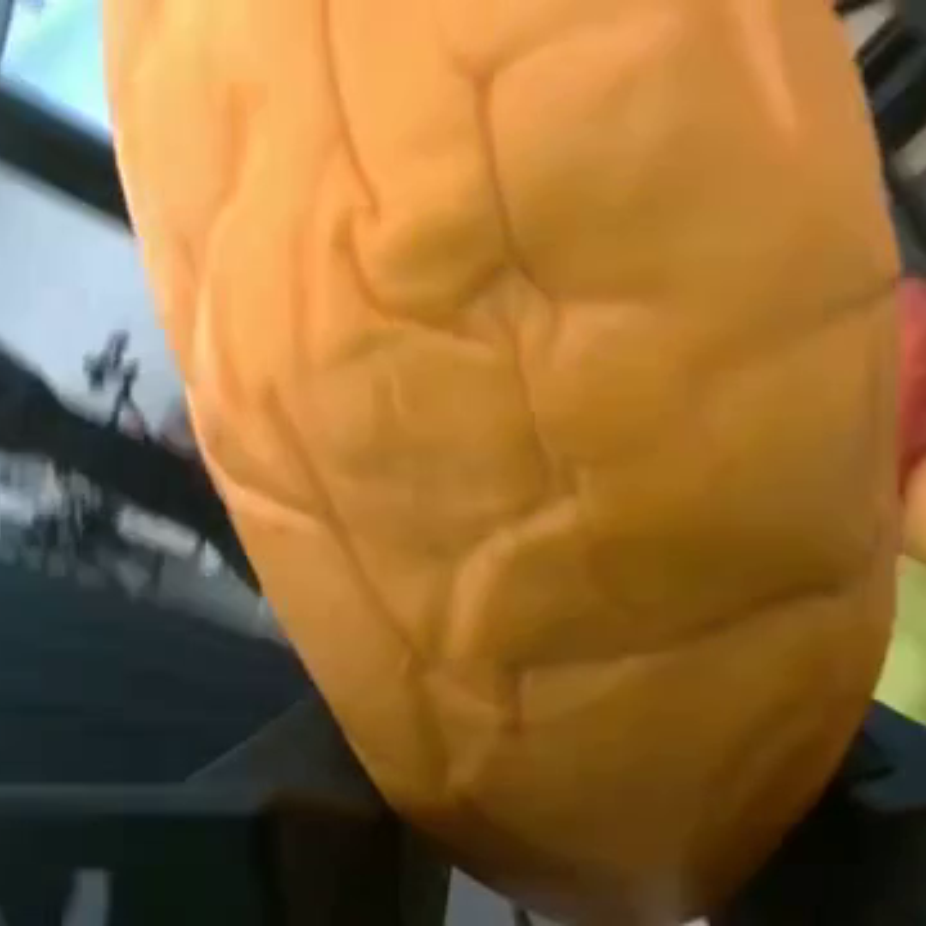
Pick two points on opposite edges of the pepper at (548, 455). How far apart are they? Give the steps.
Physical size ≈ 5.1 cm
Endpoints: (204, 455), (891, 455)
Size in pixels = 891 - 204 = 687 px
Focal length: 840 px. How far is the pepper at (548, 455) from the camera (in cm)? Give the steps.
Depth = focal length × physical size / size in pixels = 840 × 5.1 / 687 = 6.2 cm
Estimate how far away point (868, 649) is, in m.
0.063
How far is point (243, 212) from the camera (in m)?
0.056
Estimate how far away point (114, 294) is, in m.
4.365
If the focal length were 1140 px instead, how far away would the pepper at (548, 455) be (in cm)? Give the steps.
Depth = focal length × physical size / size in pixels = 1140 × 5.1 / 687 = 8.5 cm
